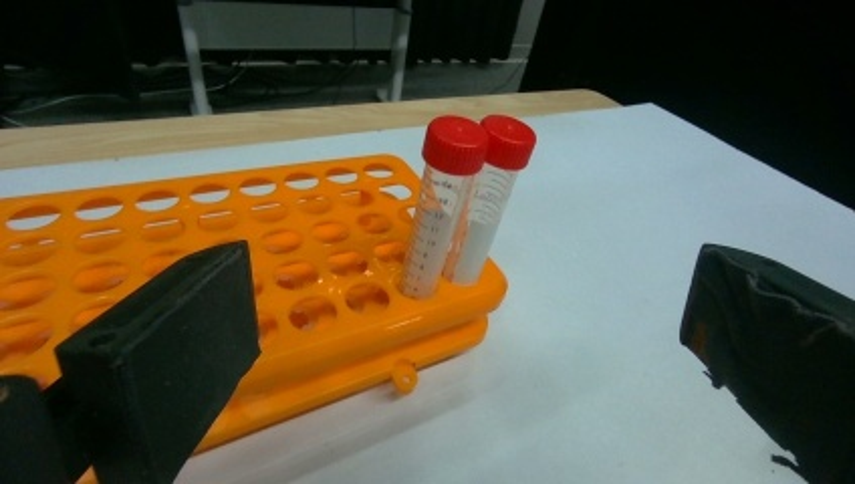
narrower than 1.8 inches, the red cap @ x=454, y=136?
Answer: Yes.
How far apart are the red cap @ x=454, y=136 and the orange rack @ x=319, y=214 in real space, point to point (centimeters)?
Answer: About 10.0 centimeters.
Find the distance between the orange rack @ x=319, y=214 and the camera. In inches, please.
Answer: About 8.5 inches.
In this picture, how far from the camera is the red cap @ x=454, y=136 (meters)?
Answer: About 0.139 meters.
